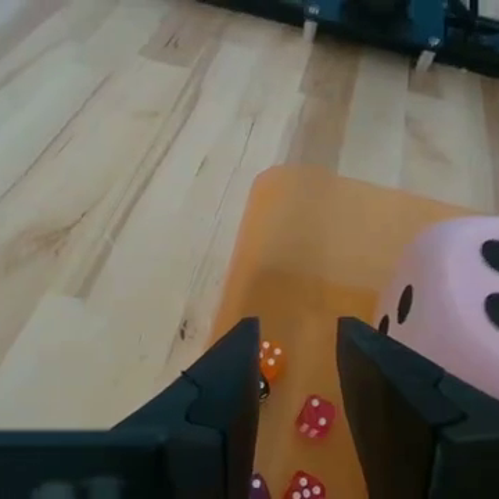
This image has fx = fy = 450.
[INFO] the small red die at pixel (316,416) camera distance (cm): 20.0
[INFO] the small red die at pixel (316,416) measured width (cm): 1.5
